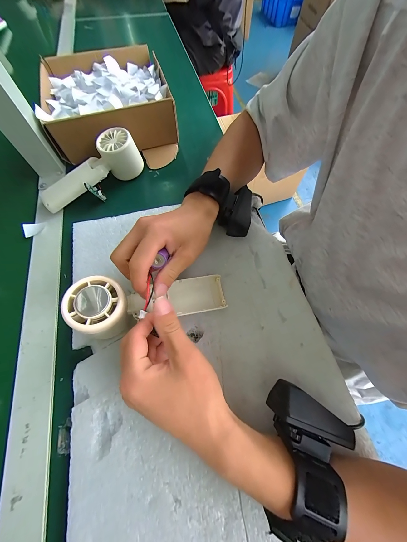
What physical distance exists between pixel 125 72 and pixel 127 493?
24.78 inches

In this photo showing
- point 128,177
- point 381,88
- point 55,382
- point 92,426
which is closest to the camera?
point 381,88

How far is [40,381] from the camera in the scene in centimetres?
22.5

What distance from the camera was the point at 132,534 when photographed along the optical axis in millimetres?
169

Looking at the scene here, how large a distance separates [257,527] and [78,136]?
1.702ft

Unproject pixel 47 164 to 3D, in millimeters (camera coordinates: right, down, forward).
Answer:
(-255, -174, 338)

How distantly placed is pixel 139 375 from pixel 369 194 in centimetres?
25.7

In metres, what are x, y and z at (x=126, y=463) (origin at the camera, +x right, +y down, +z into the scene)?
(-0.070, 0.177, 0.189)

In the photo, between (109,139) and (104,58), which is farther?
(104,58)

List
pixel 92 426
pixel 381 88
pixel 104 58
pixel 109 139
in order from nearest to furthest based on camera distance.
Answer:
pixel 381 88
pixel 92 426
pixel 109 139
pixel 104 58

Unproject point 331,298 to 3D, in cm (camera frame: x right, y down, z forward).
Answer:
(16.3, 3.5, 26.1)

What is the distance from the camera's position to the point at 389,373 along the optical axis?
0.225 metres

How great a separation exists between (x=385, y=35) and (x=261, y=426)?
35.1 centimetres

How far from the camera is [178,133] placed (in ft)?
1.232

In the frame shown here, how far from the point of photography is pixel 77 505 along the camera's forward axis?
0.175 m

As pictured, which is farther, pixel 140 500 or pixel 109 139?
pixel 109 139

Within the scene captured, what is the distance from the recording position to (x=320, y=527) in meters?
0.130

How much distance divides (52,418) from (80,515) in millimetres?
85

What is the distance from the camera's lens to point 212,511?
17.6cm

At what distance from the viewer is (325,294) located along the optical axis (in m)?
0.268

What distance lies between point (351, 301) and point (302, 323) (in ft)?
0.204

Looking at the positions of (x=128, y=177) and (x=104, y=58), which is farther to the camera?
(x=104, y=58)

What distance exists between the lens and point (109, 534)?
16.9 centimetres
